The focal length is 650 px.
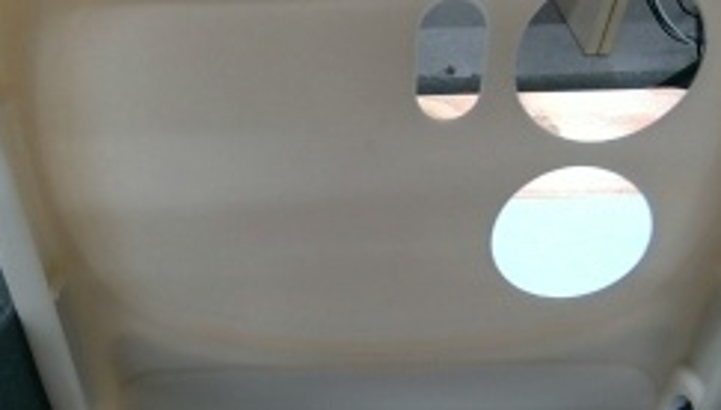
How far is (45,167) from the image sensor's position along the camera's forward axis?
61 millimetres

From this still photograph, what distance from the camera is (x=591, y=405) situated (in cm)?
8.2

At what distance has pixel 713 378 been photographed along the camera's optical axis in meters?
0.077

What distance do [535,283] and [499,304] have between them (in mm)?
167

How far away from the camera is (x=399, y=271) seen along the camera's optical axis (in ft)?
0.233

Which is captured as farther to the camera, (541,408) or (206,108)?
(541,408)

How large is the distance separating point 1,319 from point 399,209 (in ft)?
0.136

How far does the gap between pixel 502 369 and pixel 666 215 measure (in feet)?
0.083

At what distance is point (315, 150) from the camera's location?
0.206 ft

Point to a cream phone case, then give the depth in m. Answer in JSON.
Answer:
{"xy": [402, 230], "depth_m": 0.068}

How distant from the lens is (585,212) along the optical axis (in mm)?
259

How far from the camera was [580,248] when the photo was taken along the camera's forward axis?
246 millimetres

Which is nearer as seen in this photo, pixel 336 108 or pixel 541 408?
pixel 336 108

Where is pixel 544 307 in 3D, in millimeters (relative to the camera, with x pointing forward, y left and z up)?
(74, -21, -12)

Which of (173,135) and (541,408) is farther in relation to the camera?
(541,408)

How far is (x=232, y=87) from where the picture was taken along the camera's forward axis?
0.059 meters

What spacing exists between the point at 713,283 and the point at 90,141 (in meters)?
0.069

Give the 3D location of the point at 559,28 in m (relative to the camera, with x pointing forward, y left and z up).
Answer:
(1.565, -0.467, 0.418)
